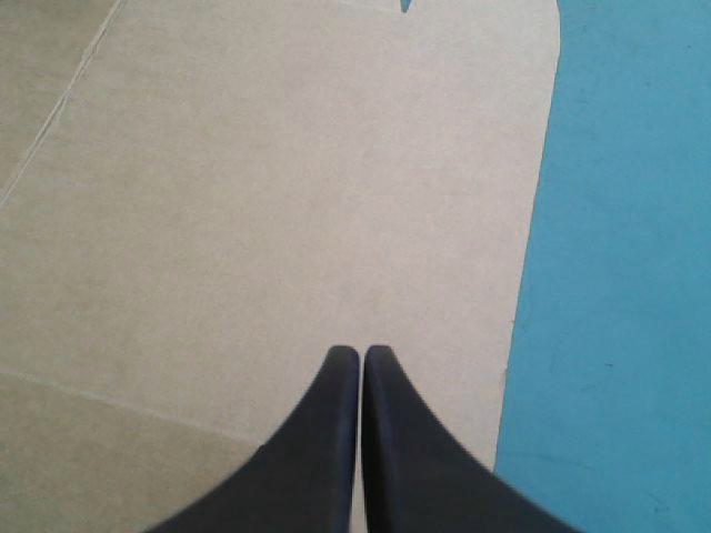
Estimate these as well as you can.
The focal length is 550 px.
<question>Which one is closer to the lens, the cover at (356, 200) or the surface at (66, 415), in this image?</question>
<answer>the surface at (66, 415)</answer>
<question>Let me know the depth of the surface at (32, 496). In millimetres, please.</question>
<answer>241 mm</answer>
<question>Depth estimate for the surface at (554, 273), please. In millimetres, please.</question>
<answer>287 mm</answer>
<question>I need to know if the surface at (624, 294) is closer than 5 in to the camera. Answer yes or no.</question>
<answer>no</answer>
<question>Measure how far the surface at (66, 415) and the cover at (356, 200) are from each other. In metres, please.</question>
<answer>0.176 m</answer>
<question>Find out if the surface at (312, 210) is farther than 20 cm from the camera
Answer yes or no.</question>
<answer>yes</answer>
